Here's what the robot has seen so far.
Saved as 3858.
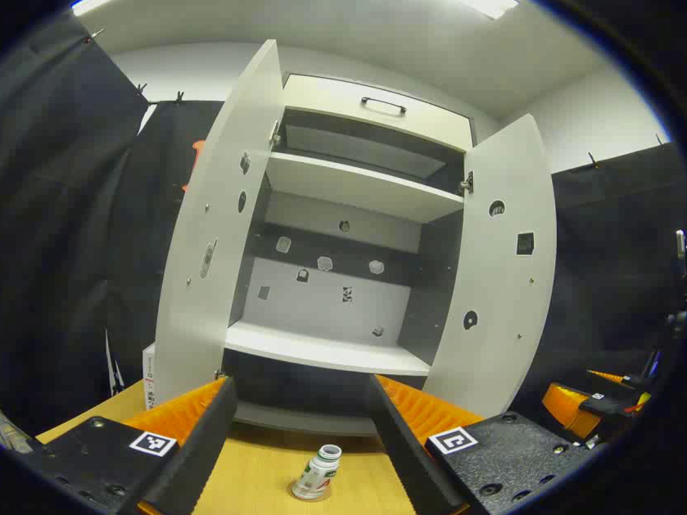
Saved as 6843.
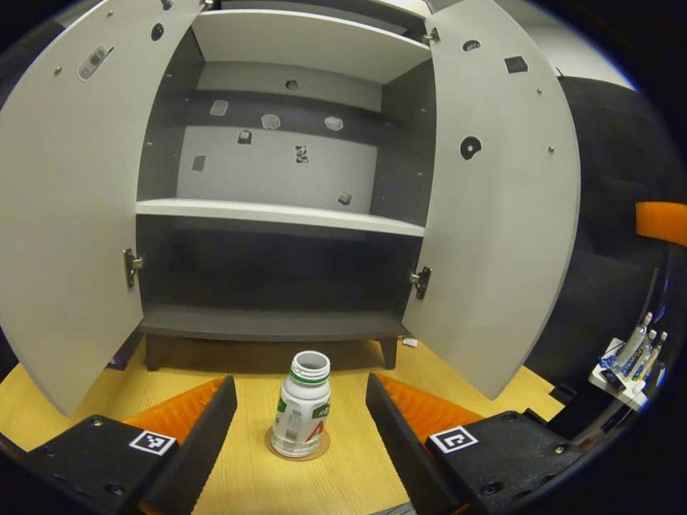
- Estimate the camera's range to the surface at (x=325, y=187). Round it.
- 64 centimetres
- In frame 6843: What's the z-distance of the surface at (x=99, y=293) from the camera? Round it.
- 18 centimetres
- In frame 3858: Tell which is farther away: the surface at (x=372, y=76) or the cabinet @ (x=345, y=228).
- the surface at (x=372, y=76)
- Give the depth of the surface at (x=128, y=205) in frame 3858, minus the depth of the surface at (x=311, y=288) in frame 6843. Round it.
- 22 centimetres
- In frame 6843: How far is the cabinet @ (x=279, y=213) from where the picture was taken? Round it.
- 35 centimetres
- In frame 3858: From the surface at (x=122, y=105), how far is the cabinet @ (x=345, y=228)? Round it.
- 111 centimetres
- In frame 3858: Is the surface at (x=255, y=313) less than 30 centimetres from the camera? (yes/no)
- no
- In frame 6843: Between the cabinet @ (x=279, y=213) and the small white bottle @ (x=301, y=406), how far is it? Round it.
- 27 centimetres
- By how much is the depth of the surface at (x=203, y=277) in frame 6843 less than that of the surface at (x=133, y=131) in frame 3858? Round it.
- 25 centimetres
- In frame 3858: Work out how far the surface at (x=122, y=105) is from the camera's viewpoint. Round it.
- 60 centimetres
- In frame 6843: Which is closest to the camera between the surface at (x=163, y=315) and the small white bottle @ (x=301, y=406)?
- the small white bottle @ (x=301, y=406)
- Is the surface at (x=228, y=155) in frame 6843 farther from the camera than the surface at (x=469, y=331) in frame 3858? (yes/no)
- yes
